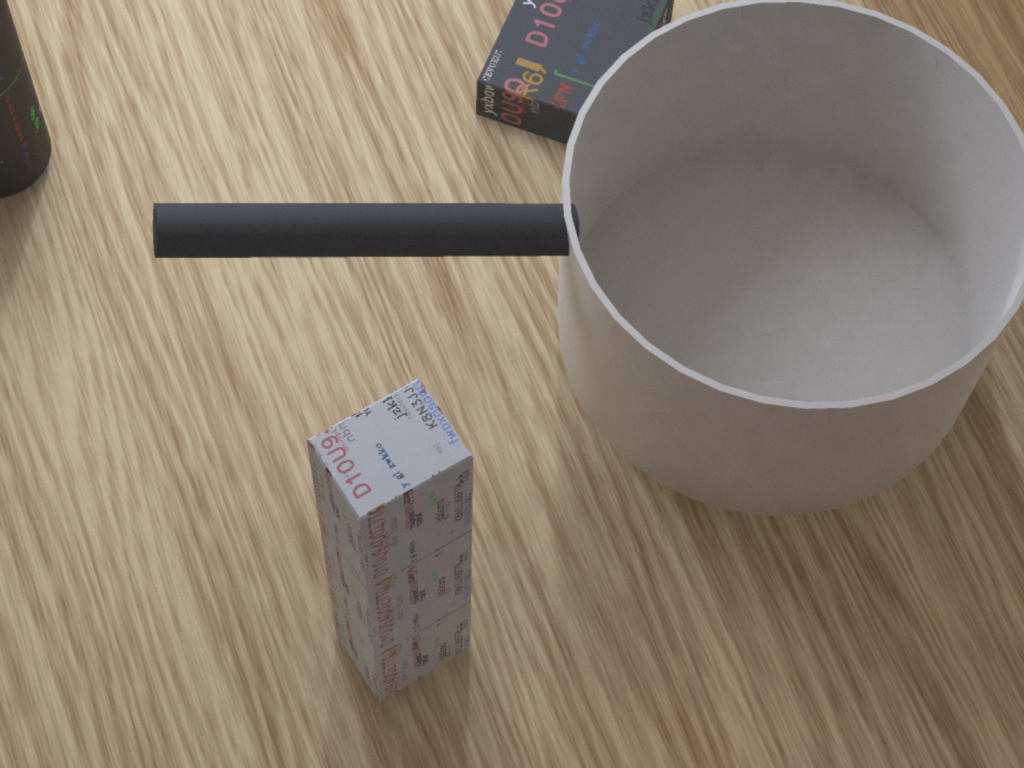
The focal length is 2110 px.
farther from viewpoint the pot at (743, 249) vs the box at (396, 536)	pot
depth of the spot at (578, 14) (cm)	101.9
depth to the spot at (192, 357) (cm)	96.4
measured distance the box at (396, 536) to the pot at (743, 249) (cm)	31.0
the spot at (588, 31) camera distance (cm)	101.4
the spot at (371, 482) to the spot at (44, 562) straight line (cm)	25.5
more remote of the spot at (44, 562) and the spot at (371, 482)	spot at (44, 562)
